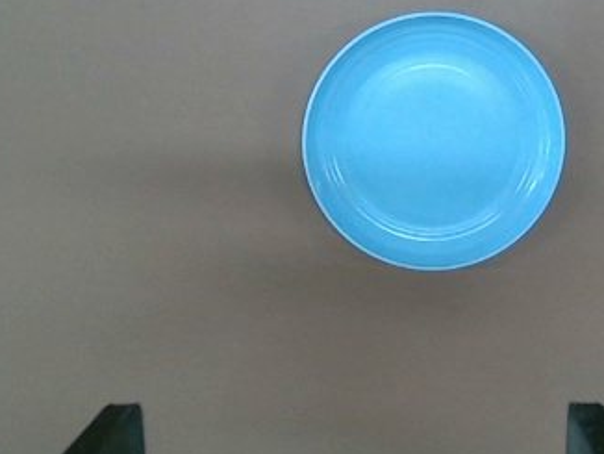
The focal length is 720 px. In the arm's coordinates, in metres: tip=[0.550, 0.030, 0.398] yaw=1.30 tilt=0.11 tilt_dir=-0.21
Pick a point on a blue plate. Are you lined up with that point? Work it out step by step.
Blue plate: at (434, 143)
Where the gripper would land: (385, 124)
Gap right in the picture ≈ 0.038 m
Gap up in the picture ≈ -0.016 m
Picture right, in the arm's axes = (cos(yaw), sin(yaw)) = (cos(1.30), sin(1.30)) = (0.267, 0.964)
Picture up, in the arm's axes = (-sin(yaw), cos(yaw)) = (-0.964, 0.267)
Move = gap right * picture right + gap up * picture up = 0.038 * (0.267, 0.964) + (-0.016) * (-0.964, 0.267) = (0.026, 0.032) m
Goal = tip + move = (0.550, 0.030) + (0.026, 0.032) = (0.576, 0.062) m
Distance to move = sqrt(0.026^2 + 0.032^2) = 0.041 m
Lined up (within 0.02 m)? 0.041 >= 0.02, so no
